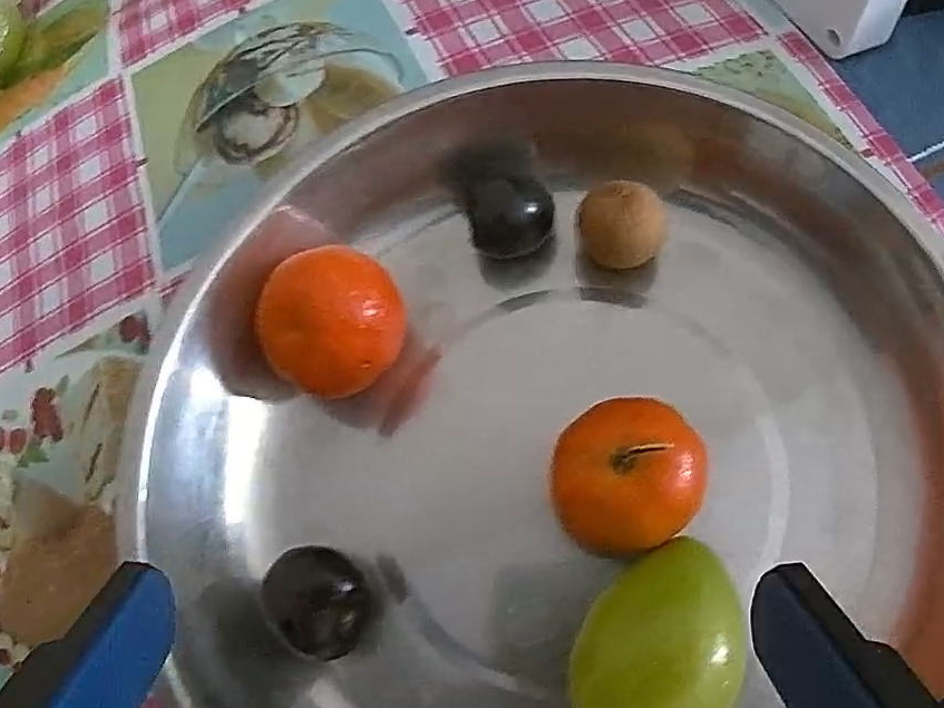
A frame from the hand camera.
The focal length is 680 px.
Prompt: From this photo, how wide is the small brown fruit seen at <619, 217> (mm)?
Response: 25

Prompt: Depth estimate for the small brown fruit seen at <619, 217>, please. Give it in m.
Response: 0.18

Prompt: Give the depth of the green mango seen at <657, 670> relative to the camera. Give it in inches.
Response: 5

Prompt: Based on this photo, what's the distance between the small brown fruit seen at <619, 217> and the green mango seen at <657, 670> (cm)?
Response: 12

